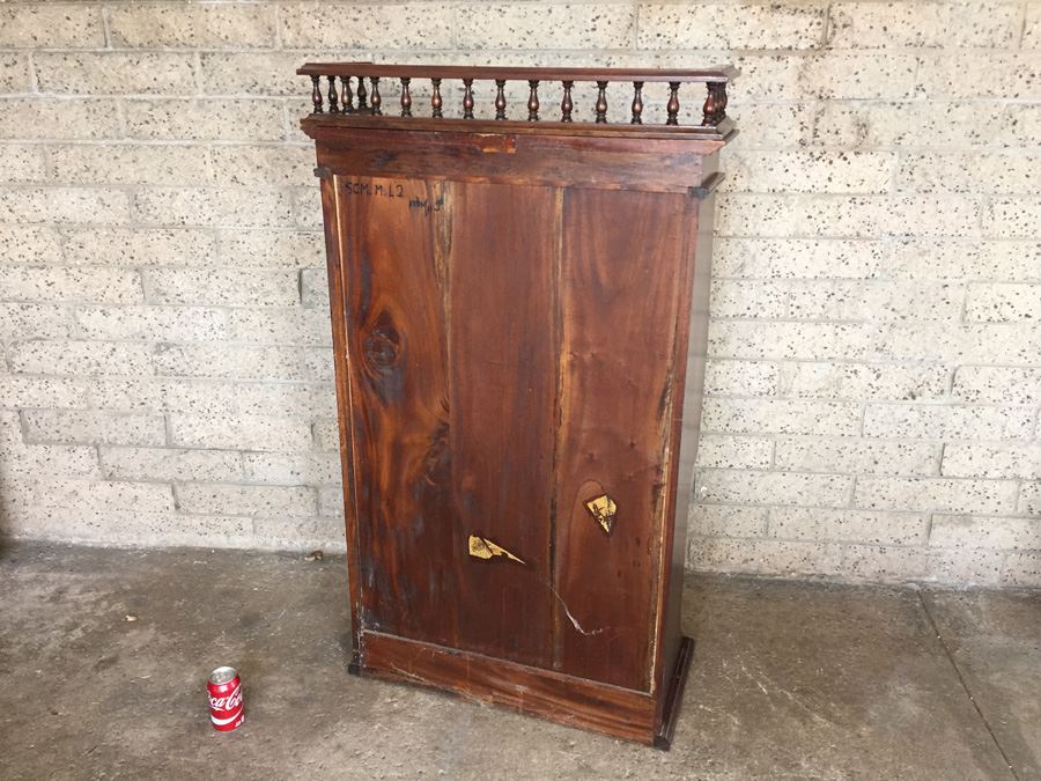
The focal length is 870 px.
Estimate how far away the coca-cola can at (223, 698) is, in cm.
181.8
